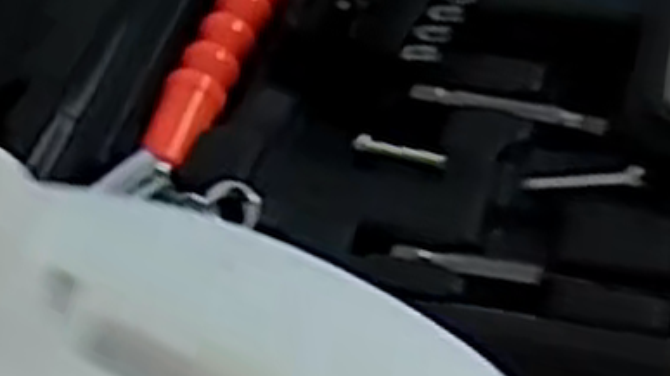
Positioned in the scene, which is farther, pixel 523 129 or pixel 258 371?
pixel 523 129

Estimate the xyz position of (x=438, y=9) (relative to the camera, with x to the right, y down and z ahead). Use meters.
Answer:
(0.026, -0.045, 0.341)

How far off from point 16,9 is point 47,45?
27mm

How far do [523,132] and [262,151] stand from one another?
0.206 feet

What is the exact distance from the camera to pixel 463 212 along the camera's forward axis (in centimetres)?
30.3

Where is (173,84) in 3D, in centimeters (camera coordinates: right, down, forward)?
(-4.0, -2.6, 33.1)

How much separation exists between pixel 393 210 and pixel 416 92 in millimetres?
39

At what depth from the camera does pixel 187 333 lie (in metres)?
0.152

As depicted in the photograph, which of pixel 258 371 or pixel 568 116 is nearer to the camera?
pixel 258 371

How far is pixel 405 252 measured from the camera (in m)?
0.298

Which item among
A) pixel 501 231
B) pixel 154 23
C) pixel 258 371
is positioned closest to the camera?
pixel 258 371

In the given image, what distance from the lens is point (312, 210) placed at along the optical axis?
305 mm

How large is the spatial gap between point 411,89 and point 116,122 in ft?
0.239

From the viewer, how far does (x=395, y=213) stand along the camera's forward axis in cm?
30.5

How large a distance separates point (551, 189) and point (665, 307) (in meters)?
0.041

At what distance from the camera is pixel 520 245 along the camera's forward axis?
0.302m

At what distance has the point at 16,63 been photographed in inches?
13.13

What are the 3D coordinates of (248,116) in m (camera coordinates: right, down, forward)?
(-0.021, -0.018, 0.331)

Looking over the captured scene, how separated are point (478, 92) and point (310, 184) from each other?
5.0 cm

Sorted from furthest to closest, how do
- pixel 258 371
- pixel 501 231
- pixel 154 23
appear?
pixel 154 23 → pixel 501 231 → pixel 258 371

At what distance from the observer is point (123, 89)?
1.061 feet

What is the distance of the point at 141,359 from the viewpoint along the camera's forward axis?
0.151 metres
